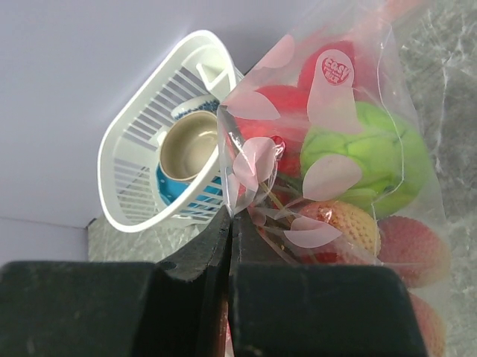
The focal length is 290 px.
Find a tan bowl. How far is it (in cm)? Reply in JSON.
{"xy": [189, 143], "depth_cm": 59.7}
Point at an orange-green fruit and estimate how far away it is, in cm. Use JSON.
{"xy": [337, 211], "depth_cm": 15.4}
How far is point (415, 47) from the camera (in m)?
0.463
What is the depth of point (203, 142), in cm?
59.3
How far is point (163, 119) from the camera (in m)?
0.718
